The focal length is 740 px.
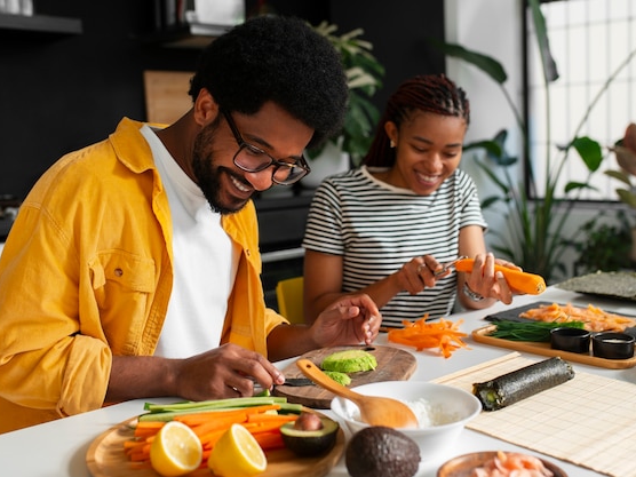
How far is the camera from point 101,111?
4.04 metres

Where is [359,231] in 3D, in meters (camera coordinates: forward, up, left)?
(2.33, 0.02, -0.13)

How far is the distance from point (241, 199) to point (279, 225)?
2454 millimetres

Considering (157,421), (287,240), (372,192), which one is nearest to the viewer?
(157,421)

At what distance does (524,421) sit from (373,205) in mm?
1235

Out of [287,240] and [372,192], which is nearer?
[372,192]

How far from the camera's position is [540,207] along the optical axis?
461cm

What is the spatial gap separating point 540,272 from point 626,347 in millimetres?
3195

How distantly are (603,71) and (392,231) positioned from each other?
3.30 metres

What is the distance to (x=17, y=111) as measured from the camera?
3.77 meters

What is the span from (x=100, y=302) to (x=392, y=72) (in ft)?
12.3

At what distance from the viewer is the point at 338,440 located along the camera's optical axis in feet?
3.60

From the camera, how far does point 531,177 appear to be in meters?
5.15

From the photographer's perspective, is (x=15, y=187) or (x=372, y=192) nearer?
(x=372, y=192)

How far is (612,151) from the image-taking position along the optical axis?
4.30 meters

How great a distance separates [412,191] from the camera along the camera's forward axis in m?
2.40

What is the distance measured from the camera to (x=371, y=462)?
93 centimetres

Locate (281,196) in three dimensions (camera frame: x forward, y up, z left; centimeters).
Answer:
(417, 24, 20)

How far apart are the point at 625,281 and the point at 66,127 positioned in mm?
2916

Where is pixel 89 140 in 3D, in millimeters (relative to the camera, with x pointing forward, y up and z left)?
(4005, 537, 1247)

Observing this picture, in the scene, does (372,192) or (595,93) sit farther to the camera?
(595,93)

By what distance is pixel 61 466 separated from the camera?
108 centimetres

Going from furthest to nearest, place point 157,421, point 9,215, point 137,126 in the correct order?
point 9,215, point 137,126, point 157,421
